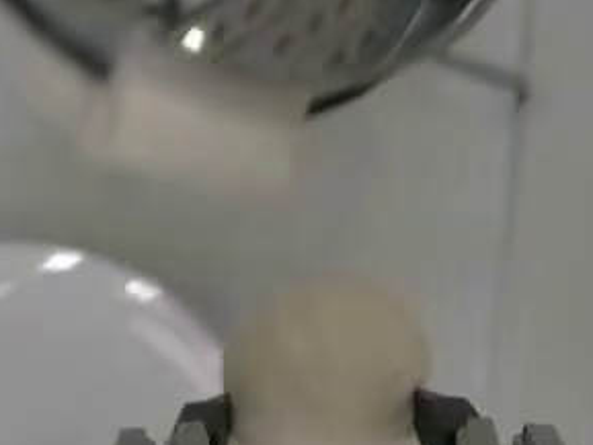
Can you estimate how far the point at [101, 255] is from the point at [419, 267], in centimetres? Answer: Somewhere around 25.5 cm.
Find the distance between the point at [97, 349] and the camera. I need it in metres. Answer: I'd estimate 0.440 m.
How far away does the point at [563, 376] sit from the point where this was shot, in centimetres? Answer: The depth is 60.6 cm.
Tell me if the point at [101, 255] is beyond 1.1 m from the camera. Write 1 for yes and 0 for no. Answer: 0
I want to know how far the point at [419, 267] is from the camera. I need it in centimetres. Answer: It's 55.8 cm away.
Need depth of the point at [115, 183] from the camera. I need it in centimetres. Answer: 46.5 cm or so.
